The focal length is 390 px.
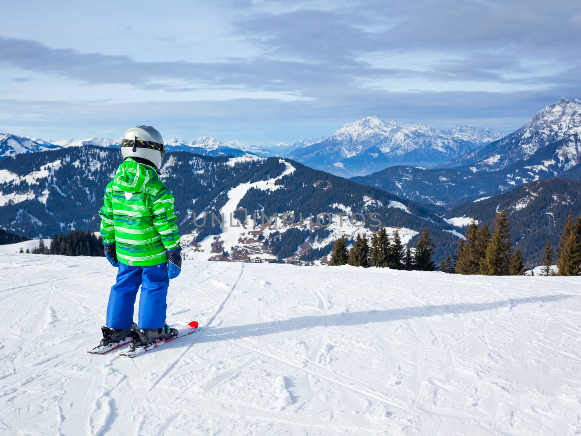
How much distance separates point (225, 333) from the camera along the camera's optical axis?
18.7 ft

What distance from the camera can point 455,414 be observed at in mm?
3564

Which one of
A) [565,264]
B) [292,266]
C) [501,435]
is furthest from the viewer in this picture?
[565,264]

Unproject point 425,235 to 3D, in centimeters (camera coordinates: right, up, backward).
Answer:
(1545, -198, -4467)

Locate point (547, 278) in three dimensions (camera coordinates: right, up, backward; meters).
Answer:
(7.47, -1.75, -11.34)

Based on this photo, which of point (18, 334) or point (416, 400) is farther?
point (18, 334)

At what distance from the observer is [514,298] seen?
8129 millimetres

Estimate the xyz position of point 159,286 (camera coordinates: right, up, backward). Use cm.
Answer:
(-172, -90, -506)

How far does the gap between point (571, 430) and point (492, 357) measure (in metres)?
1.61

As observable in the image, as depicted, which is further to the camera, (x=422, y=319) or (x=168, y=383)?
(x=422, y=319)

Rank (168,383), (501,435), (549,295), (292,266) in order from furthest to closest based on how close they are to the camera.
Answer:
1. (292,266)
2. (549,295)
3. (168,383)
4. (501,435)

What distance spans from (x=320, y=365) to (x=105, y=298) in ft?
16.3

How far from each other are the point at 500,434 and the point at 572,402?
115cm

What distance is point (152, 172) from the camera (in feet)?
16.2

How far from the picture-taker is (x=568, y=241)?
34089 millimetres

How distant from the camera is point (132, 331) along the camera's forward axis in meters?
4.97

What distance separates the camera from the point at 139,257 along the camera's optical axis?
4968 millimetres

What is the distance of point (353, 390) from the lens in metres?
3.98

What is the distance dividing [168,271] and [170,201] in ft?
3.07

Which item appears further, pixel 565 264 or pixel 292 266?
pixel 565 264

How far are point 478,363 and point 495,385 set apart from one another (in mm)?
571

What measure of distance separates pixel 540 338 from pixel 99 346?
6.06 metres

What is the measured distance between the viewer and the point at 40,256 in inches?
521
